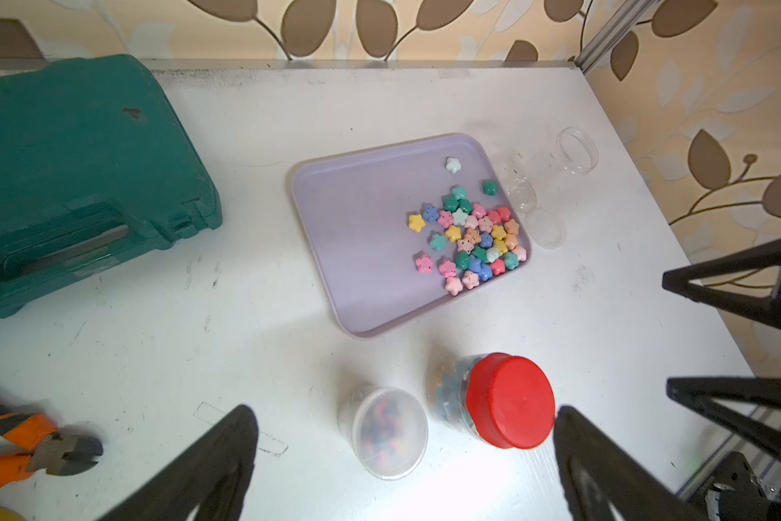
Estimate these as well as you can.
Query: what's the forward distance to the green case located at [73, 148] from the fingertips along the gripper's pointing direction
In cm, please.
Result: approx. 21 centimetres
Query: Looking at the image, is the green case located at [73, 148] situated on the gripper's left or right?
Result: left
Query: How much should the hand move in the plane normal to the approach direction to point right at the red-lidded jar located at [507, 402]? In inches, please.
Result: right by 3 inches; down by 5 inches
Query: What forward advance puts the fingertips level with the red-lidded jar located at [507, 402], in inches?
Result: approx. 4 inches
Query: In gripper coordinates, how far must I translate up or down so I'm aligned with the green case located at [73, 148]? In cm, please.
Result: up by 5 centimetres
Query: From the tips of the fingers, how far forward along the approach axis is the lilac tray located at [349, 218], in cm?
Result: approx. 30 centimetres
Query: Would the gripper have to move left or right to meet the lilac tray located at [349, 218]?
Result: left
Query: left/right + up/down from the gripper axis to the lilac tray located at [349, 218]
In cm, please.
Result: left by 7 centimetres; down by 5 centimetres
